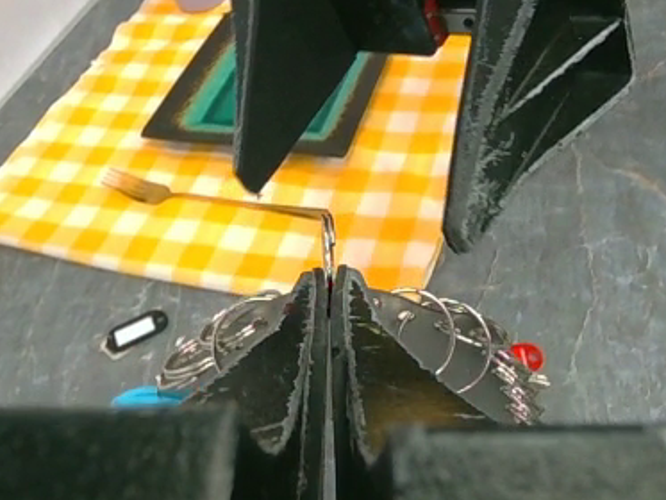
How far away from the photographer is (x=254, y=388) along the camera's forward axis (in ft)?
0.286

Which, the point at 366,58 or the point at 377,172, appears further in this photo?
the point at 366,58

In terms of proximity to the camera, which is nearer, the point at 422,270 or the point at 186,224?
the point at 422,270

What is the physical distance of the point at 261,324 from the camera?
1.674 feet

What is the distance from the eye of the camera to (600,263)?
0.502 metres

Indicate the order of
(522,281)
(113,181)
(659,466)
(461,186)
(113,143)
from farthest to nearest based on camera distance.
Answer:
(113,143)
(113,181)
(522,281)
(461,186)
(659,466)

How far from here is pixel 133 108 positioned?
714mm

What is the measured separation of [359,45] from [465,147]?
0.355ft

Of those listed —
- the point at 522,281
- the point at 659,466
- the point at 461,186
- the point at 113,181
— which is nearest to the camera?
the point at 659,466

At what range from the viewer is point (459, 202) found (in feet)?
0.620

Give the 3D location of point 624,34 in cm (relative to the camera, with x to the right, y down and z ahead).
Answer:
(8.5, -6.3, 19.8)

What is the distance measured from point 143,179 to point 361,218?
216 millimetres

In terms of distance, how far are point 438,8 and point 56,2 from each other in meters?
0.760

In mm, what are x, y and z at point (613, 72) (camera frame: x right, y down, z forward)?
(86, -54, 209)

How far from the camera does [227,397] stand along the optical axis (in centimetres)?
8.5

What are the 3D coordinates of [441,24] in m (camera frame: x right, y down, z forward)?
(0.040, -0.083, 0.251)

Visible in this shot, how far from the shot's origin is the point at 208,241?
577mm

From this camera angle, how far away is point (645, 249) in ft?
1.646

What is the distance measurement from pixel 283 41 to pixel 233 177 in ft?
1.238

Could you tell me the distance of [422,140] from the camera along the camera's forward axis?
60.5cm

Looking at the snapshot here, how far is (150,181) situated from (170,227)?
2.65 inches

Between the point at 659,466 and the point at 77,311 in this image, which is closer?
the point at 659,466
